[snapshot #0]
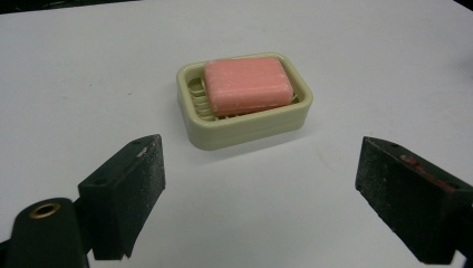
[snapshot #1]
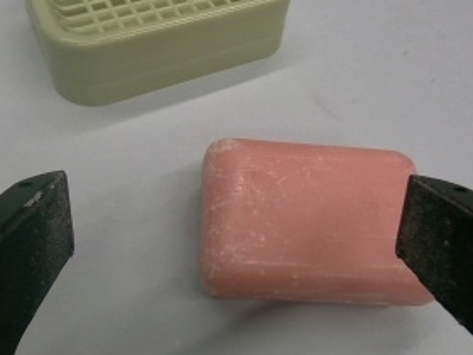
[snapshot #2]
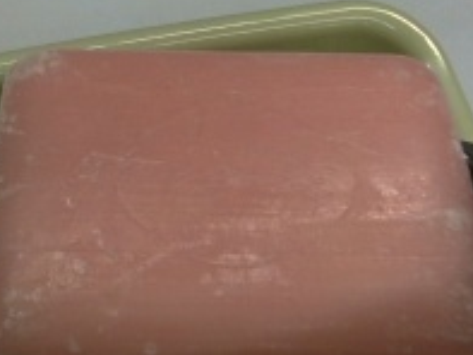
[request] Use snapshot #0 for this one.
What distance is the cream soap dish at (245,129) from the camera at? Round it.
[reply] 0.22 m
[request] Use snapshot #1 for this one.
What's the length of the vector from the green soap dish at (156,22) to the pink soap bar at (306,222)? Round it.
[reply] 0.10 m
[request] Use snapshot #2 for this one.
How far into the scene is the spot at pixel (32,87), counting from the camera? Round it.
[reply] 0.08 m
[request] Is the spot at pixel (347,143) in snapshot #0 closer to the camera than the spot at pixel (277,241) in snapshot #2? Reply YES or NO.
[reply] NO
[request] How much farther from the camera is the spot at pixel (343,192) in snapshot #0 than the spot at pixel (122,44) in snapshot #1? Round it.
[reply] 0.07 m
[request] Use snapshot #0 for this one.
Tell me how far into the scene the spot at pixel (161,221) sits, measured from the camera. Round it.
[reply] 0.18 m
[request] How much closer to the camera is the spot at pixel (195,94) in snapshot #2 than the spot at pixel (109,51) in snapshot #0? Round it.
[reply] 0.21 m
